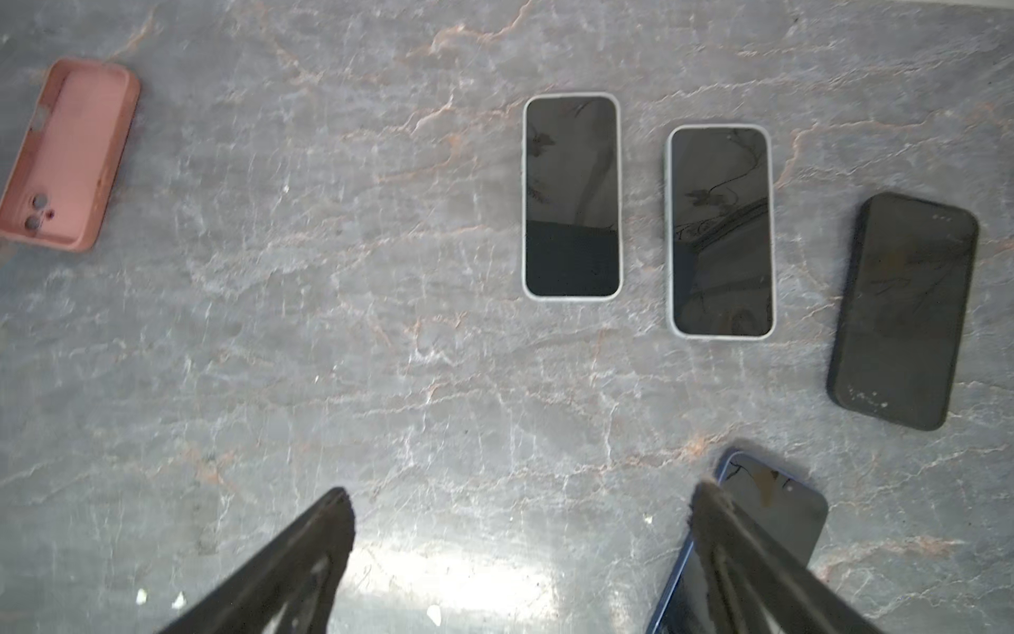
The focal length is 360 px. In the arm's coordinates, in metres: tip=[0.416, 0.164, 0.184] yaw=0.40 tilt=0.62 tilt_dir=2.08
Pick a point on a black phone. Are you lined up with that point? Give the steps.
Black phone: at (902, 310)
Where the gripper would land if it went straight down: (534, 413)
Gap right in the picture ≈ 0.258 m
Gap up in the picture ≈ 0.067 m
Picture right, in the arm's axes = (cos(yaw), sin(yaw)) = (cos(0.40), sin(0.40)) = (0.921, 0.389)
Picture up, in the arm's axes = (-sin(yaw), cos(yaw)) = (-0.389, 0.921)
Move = gap right * picture right + gap up * picture up = 0.258 * (0.921, 0.389) + 0.067 * (-0.389, 0.921) = (0.212, 0.162) m
Target = tip + move = (0.416, 0.164) + (0.212, 0.162) = (0.628, 0.326) m
Distance to move = sqrt(0.212^2 + 0.162^2) = 0.267 m
Lined up (within 0.02 m)? 0.267 >= 0.02, so no
